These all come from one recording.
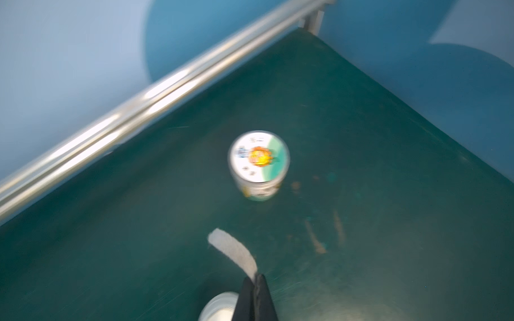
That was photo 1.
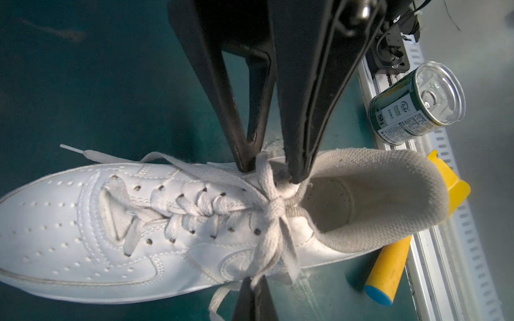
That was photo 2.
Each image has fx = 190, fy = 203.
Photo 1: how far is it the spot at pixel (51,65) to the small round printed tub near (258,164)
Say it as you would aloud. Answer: Thirty centimetres.
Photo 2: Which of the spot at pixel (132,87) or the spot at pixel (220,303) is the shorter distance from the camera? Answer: The spot at pixel (220,303).
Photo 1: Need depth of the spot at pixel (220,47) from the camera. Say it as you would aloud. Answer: Thirty-four centimetres.
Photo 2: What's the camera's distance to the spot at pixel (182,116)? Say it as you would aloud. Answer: Twenty centimetres.
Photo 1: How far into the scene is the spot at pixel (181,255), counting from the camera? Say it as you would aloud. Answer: Thirty centimetres.
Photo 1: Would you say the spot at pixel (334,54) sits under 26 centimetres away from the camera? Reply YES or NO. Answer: NO.
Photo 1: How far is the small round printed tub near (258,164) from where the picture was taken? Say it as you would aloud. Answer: Twenty-six centimetres.
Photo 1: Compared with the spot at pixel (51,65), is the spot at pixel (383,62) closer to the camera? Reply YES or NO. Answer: NO.
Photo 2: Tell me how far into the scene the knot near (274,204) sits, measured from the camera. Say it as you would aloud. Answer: Nine centimetres.
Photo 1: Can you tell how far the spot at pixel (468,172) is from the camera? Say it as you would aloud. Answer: Thirty-five centimetres.
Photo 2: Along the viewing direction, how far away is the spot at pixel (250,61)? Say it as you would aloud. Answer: Ten centimetres.
